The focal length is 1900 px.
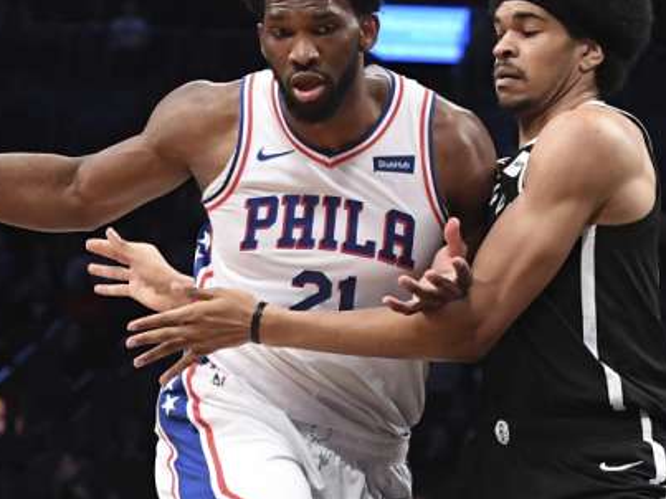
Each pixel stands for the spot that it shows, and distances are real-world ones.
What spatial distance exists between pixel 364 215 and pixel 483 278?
710mm

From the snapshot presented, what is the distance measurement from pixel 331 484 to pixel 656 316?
1.02 metres

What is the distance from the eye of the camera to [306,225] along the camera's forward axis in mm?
4879

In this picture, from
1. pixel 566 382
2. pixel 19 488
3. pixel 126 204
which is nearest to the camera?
pixel 566 382

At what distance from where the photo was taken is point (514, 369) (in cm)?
439

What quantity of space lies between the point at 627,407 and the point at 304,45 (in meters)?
1.24

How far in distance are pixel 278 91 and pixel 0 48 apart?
588 inches

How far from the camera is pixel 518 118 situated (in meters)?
4.58

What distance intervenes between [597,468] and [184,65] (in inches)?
608

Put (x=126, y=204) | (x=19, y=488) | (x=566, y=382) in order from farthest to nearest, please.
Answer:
(x=19, y=488)
(x=126, y=204)
(x=566, y=382)

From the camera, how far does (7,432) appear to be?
1683 centimetres

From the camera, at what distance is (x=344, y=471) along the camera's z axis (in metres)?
4.96

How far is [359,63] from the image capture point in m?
4.93

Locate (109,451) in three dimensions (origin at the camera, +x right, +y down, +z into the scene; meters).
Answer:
(-1.91, 1.73, 16.26)

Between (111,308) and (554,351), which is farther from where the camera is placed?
(111,308)

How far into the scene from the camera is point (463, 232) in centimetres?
495

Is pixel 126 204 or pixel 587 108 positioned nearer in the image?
pixel 587 108

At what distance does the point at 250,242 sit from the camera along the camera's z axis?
4904mm

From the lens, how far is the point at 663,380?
4365 mm

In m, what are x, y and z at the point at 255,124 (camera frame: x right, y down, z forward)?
(-0.20, -0.33, 4.95)

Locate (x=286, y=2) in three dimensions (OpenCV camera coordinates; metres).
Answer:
(-0.12, -0.63, 4.81)

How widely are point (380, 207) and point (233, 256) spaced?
15.9 inches

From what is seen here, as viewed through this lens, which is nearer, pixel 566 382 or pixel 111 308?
pixel 566 382
